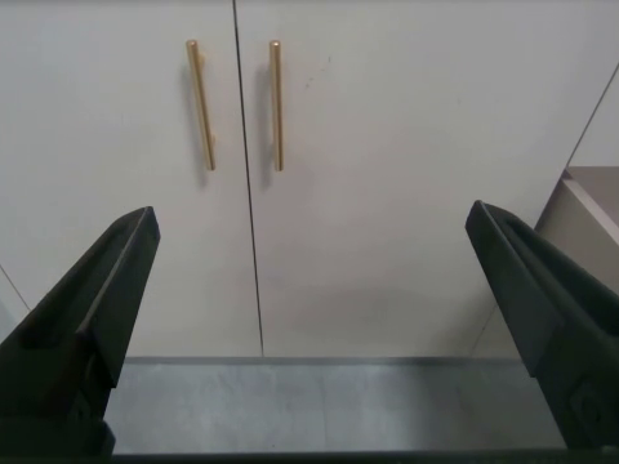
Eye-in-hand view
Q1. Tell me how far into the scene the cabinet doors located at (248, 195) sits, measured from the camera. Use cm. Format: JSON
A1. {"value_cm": 49.7}

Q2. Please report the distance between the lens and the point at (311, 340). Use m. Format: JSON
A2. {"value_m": 0.684}

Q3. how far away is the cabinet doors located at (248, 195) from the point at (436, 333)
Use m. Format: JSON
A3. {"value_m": 0.392}

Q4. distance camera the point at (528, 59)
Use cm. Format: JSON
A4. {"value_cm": 40.7}

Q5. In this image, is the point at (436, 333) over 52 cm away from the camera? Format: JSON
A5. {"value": true}

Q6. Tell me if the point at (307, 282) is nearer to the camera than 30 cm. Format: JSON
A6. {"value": false}

